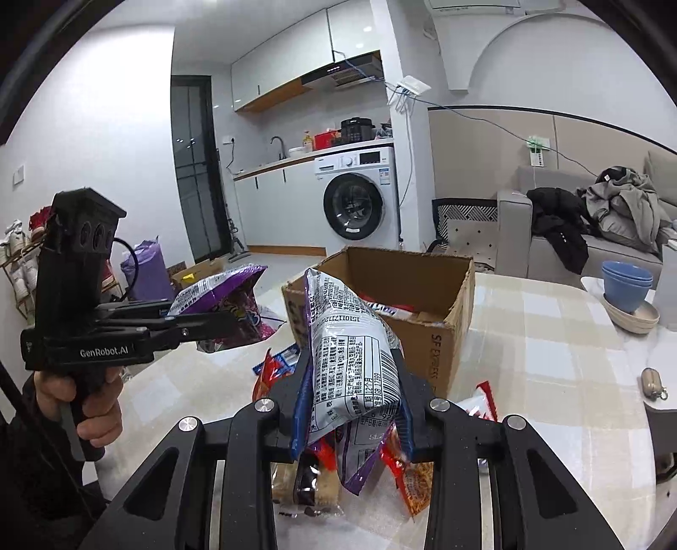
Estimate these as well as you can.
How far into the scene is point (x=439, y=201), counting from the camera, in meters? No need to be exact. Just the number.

2.12

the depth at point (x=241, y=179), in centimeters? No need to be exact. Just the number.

249

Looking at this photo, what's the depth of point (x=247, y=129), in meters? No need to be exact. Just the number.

2.52

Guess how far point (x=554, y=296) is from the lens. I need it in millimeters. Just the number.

399

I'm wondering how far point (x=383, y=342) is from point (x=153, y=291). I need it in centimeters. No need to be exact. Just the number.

160

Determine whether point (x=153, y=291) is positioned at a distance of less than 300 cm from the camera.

yep

